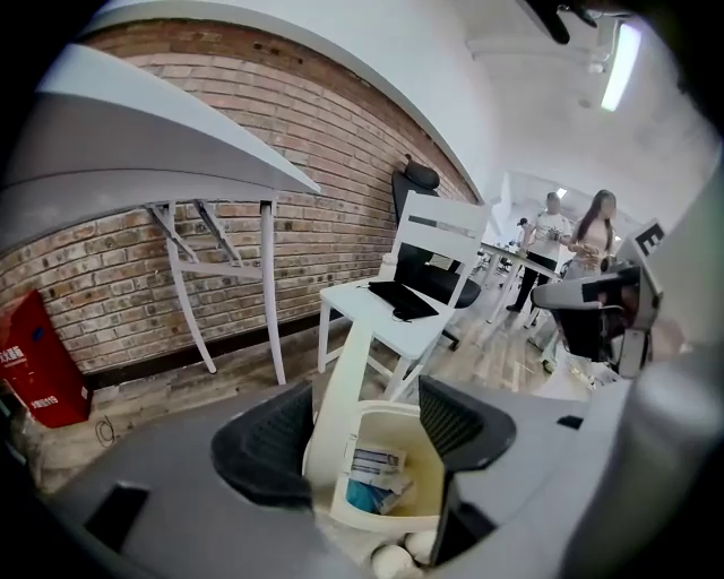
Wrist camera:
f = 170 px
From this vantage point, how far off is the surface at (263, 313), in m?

In this image, the depth of the surface at (263, 313) is roughly 0.76 m.

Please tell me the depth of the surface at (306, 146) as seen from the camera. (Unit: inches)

From where the picture was taken, the surface at (306, 146) is about 22 in away.

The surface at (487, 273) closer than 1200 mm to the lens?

no

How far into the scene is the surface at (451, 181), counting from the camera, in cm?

The depth of the surface at (451, 181) is 149 cm.

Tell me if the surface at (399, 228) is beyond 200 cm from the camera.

no

